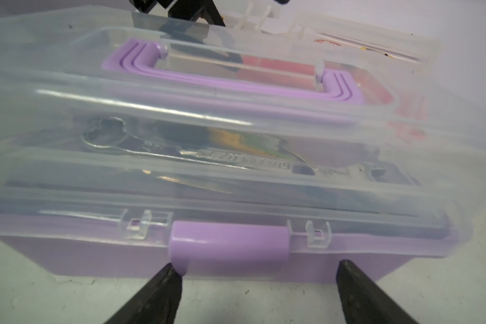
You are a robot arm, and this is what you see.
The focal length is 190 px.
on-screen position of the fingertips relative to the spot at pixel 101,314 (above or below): above
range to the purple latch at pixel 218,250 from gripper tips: 3.2 cm
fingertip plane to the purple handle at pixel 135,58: 4.1 cm
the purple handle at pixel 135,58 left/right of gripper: left
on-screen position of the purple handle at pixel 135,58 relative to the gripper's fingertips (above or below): above
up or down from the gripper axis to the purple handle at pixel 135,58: up
